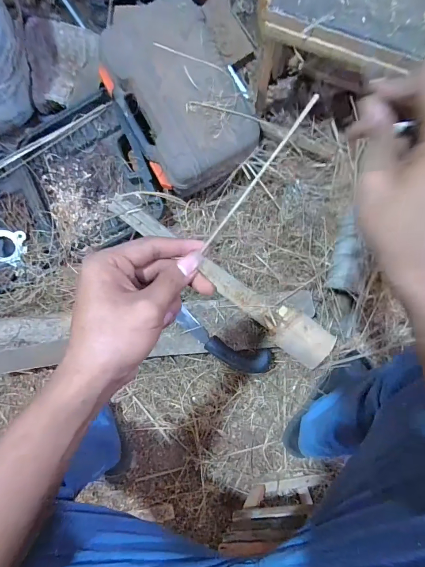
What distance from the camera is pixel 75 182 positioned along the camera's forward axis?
832 mm

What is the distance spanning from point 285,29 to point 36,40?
0.59 metres

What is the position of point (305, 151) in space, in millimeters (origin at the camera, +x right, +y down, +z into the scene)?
(209, -283, 788)

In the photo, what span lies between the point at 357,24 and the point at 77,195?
64.0 centimetres

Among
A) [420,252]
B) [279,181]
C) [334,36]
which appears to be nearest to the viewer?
[420,252]

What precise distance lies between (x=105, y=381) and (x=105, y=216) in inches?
26.40

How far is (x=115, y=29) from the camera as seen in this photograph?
2.456 ft

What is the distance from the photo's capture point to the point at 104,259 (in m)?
0.24

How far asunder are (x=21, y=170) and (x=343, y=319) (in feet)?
2.71

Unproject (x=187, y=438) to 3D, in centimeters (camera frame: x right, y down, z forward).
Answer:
(-5.9, 37.2, 71.8)

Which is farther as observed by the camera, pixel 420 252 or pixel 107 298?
pixel 420 252

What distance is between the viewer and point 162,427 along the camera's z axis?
713 mm

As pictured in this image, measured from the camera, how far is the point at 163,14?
0.74m

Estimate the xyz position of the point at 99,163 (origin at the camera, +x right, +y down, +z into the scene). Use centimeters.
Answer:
(-27.1, -27.2, 82.8)

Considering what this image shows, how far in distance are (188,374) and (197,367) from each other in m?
0.03

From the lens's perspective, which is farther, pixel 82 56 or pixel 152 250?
pixel 82 56

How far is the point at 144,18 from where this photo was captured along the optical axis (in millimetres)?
748

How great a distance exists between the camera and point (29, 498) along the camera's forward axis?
20.6 cm

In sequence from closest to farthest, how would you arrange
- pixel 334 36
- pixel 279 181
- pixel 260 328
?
pixel 334 36 → pixel 260 328 → pixel 279 181

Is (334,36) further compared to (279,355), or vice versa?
(279,355)

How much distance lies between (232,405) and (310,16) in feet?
2.38

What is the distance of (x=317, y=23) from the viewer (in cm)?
57.1

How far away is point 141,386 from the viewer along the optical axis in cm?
75.7
